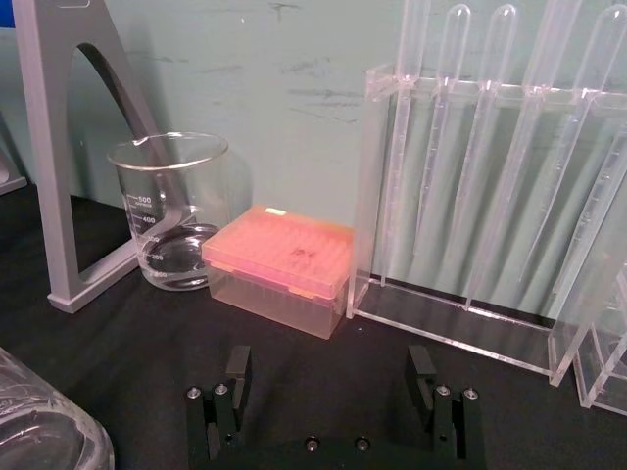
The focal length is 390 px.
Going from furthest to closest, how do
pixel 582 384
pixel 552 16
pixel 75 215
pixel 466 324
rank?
pixel 75 215 → pixel 466 324 → pixel 582 384 → pixel 552 16

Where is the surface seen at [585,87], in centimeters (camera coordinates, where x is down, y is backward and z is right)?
(-8.8, -22.8, 16.4)

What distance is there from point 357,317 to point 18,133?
49.7 centimetres

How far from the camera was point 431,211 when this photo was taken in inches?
12.28

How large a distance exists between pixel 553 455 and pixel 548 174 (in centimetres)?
17.5

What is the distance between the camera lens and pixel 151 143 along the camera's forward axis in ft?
1.129

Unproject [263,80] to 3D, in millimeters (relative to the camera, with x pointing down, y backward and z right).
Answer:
(-129, -321, -40)

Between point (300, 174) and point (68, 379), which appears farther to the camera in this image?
point (300, 174)

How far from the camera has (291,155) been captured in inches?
13.53

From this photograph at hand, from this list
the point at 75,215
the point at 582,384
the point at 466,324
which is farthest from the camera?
the point at 75,215

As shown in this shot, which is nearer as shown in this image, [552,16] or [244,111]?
[552,16]

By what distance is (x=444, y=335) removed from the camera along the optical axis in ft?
0.972

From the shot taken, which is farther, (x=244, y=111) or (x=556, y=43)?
(x=244, y=111)

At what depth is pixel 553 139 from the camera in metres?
0.250

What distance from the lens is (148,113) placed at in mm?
343

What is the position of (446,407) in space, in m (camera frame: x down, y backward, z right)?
(0.059, -0.130, 0.046)

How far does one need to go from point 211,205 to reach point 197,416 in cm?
21.1

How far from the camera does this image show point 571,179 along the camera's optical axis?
0.258m

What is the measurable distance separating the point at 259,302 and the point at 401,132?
0.167 m

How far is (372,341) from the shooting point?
0.292 m

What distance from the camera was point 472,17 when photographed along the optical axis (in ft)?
0.793

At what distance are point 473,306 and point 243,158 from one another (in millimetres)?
246

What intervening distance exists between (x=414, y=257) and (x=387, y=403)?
0.441 feet
